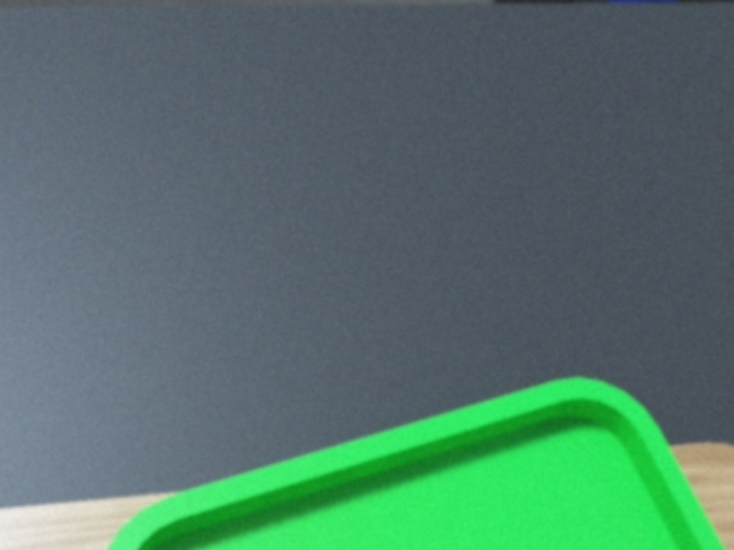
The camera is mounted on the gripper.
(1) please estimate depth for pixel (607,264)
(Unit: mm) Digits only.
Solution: 310
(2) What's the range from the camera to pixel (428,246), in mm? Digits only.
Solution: 303
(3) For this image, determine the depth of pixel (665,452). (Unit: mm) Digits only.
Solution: 262
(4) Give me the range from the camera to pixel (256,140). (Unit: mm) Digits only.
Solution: 314
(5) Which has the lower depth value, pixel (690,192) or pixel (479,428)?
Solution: pixel (479,428)
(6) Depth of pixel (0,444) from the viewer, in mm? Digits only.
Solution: 250
